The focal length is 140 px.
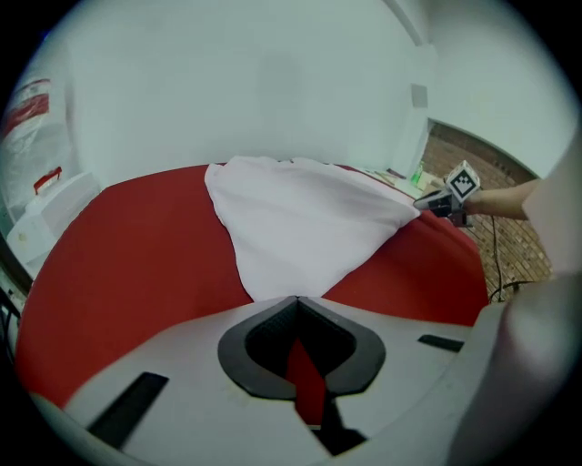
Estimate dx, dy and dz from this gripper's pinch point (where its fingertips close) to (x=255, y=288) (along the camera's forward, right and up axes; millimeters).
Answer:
(6, -43, 2)

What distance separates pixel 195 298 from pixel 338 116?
857mm

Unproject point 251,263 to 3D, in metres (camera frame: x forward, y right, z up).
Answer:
(0.133, -0.043, -0.033)

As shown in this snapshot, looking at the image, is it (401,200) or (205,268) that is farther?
(401,200)

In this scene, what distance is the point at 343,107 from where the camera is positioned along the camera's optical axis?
21.38 inches

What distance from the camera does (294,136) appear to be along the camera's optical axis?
53.3 centimetres

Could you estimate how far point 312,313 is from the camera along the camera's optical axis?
8.4 cm

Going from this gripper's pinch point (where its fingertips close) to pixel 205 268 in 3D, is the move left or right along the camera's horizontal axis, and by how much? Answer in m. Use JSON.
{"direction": "left", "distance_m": 0.097}

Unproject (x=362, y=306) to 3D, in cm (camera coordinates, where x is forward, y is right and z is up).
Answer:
(11.0, 6.3, -7.0)

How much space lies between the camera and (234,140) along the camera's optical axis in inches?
16.91

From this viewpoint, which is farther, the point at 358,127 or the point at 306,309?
the point at 358,127

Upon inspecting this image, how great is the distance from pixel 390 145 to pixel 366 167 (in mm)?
432

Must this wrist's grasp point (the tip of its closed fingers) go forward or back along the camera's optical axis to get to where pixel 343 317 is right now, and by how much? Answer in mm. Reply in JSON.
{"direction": "back", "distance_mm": 38}

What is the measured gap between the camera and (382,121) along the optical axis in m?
0.716

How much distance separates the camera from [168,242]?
137mm

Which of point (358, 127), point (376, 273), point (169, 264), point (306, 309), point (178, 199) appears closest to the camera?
point (306, 309)

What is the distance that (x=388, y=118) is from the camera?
0.727 m

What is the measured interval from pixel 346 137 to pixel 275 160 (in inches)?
20.38

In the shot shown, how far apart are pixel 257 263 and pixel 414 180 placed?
1423mm

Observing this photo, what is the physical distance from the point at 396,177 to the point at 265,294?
3.827 ft

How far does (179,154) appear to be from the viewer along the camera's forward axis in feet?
1.155

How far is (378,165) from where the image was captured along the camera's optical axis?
978mm

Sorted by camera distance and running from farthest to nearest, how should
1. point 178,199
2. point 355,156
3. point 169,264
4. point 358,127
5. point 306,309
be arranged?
1. point 355,156
2. point 358,127
3. point 178,199
4. point 169,264
5. point 306,309

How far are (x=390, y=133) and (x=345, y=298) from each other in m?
1.321

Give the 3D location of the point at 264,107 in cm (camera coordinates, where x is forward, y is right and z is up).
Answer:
(40.5, -11.1, 45.9)

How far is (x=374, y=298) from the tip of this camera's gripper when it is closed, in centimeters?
7.5
